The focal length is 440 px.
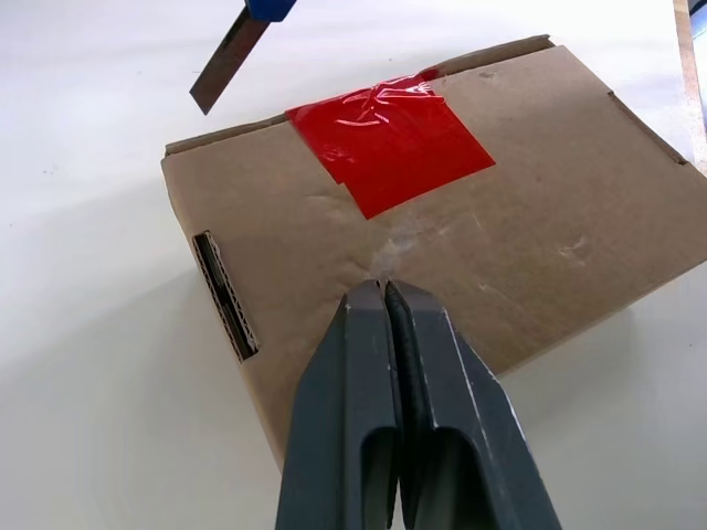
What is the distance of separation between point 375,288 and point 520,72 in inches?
4.31

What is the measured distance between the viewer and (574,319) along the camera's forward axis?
0.107 m

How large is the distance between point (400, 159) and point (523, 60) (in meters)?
0.072

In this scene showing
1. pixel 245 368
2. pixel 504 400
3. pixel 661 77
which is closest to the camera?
pixel 504 400

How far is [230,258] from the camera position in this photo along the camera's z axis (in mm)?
109

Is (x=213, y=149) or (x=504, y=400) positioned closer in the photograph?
(x=504, y=400)

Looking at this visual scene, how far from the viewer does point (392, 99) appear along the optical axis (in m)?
0.142

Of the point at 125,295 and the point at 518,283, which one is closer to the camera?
the point at 518,283

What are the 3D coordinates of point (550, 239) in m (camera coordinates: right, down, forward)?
(0.054, -0.007, 0.118)

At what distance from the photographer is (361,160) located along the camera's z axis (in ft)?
0.420

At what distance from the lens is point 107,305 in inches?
6.25

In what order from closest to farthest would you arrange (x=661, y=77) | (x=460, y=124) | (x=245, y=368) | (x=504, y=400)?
(x=504, y=400) → (x=245, y=368) → (x=460, y=124) → (x=661, y=77)

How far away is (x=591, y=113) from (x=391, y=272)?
0.096 m

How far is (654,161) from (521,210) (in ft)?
0.176

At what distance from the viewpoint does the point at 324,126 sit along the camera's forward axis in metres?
0.134

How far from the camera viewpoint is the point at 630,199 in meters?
0.128

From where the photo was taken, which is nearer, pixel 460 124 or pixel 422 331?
pixel 422 331

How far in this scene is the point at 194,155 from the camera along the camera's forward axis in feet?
0.408

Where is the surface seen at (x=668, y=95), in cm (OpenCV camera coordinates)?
(17.5, -9.5, 23.8)

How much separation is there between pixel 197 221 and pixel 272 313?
0.111 ft

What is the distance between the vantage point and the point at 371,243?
0.373 feet

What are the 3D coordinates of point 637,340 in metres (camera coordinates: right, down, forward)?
(0.103, 0.027, 0.156)

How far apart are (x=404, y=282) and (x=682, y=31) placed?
0.958ft
